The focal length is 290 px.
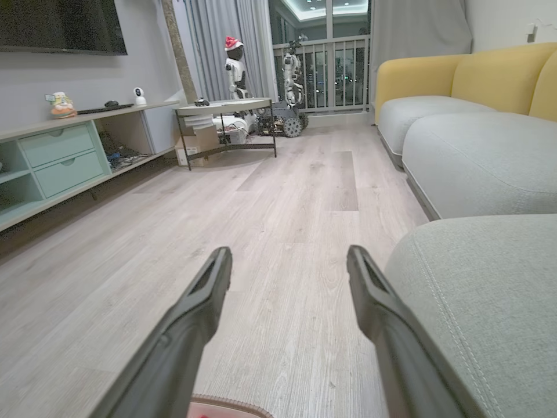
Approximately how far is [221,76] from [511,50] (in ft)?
9.725

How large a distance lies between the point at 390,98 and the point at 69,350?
2912mm

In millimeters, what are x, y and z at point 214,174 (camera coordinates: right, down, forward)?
(-479, -257, 2195)

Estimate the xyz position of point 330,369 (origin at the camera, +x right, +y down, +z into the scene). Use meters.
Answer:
(0.118, 0.363, 0.651)

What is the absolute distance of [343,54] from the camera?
11.936 feet

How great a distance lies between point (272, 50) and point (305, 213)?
297.4 cm

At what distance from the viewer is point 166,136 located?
2343mm

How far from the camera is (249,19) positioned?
344.6 centimetres

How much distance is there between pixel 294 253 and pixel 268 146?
161.3 centimetres

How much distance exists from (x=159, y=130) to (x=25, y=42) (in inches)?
35.32

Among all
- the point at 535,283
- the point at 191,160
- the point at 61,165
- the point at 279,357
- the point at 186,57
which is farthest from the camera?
the point at 186,57

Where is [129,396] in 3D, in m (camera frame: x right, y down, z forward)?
(-0.033, 0.042, 0.064)

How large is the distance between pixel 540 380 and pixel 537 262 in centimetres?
17.7

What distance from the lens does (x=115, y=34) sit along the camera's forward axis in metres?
2.289

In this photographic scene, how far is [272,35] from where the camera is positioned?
3.722m

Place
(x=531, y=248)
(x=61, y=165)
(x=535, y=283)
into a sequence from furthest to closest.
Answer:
(x=61, y=165) → (x=531, y=248) → (x=535, y=283)

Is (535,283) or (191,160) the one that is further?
(191,160)

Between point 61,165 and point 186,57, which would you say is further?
point 186,57

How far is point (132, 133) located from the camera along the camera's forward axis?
86.32 inches

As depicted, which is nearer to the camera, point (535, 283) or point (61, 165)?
point (535, 283)

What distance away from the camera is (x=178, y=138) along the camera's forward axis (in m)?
2.490

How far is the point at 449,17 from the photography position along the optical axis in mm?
2917

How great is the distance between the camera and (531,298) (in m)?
0.308
